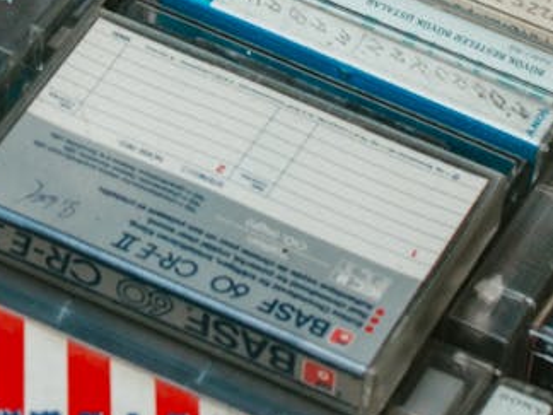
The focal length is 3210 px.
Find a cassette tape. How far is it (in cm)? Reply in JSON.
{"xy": [227, 214], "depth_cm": 71.8}
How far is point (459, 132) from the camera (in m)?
0.750
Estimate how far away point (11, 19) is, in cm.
76.0
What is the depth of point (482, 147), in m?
0.748
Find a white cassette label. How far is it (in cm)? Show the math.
Position in the image: (260, 149)
Edges: (58, 67), (456, 229)
Apparent size = √((456 - 58)² + (229 - 67)²) = 430 px
Actual size ≈ 9.8 cm
Depth = focal length × actual size / apparent size = 3210 × 9.8 / 430 = 73.2 cm
